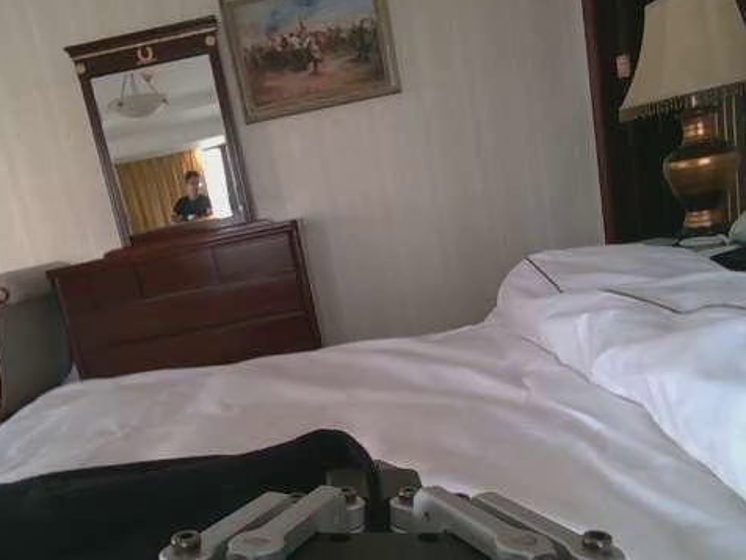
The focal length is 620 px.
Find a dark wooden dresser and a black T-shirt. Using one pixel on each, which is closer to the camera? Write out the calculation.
Dark wooden dresser: at (184, 298), depth ≈ 281.3 cm
Black T-shirt: at (187, 209), depth ≈ 315.1 cm
Depths: 281.3 < 315.1
Closer to the camera: dark wooden dresser
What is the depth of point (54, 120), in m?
3.072
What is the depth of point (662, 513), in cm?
51.9
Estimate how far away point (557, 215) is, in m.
3.214
